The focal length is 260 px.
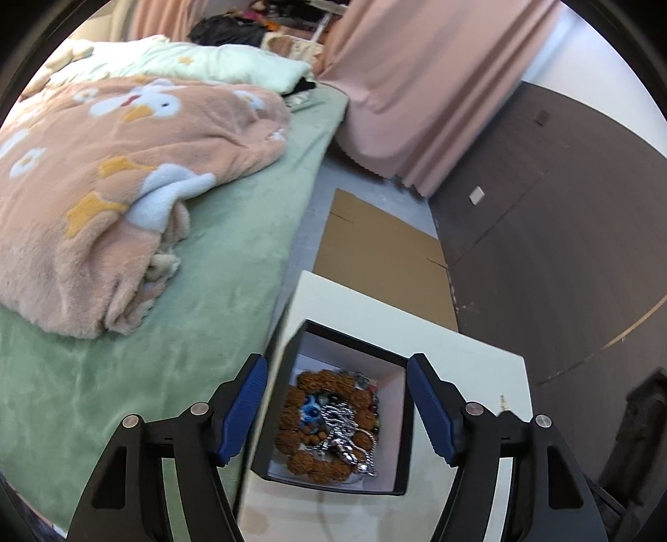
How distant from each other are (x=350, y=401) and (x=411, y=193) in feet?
5.649

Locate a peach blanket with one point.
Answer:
(104,188)

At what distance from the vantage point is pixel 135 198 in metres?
0.167

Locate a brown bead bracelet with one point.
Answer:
(300, 417)

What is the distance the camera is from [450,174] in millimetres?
1488

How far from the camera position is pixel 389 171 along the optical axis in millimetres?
1435

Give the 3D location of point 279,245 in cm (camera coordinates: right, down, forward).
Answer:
(-6.7, -5.3, 30.1)

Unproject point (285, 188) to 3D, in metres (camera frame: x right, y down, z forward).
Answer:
(-0.078, -0.157, 0.373)

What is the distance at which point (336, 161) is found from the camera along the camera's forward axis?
1460mm

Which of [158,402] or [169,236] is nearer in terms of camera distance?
[158,402]

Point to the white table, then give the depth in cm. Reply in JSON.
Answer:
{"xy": [471, 359], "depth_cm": 32.7}

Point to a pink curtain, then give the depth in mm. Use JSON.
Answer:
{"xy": [417, 84], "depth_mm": 992}

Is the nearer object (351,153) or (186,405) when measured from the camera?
(186,405)

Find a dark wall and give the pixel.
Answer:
(563, 209)

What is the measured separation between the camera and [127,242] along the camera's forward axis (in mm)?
163

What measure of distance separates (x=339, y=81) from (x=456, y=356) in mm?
1416

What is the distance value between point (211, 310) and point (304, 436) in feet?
0.448

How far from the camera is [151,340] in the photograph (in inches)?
6.88

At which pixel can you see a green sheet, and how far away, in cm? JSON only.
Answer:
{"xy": [200, 292], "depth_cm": 22.1}

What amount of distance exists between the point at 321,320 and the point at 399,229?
1145mm

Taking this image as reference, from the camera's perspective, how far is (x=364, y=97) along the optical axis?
3.604 ft

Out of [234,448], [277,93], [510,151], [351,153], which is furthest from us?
[351,153]

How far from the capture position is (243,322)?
22.7cm
